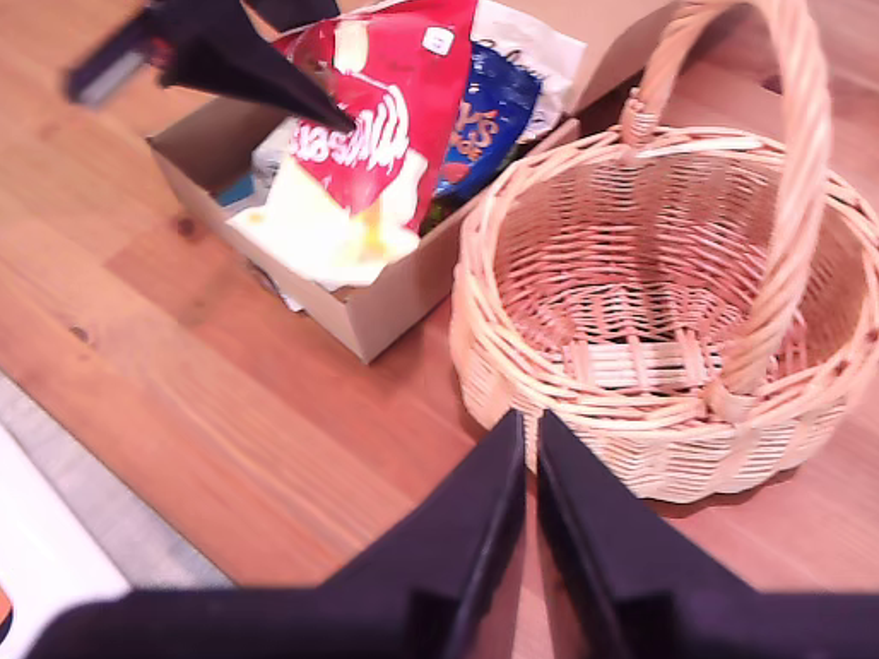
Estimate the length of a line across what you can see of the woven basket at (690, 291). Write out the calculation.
True size ≈ 19.0 cm
Edge pixels: (576, 142), (841, 415)
Apparent size = √((841 - 576)² + (415 - 142)²) = 380 px
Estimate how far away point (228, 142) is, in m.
0.549
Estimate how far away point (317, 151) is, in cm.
38.8
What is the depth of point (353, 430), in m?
0.454
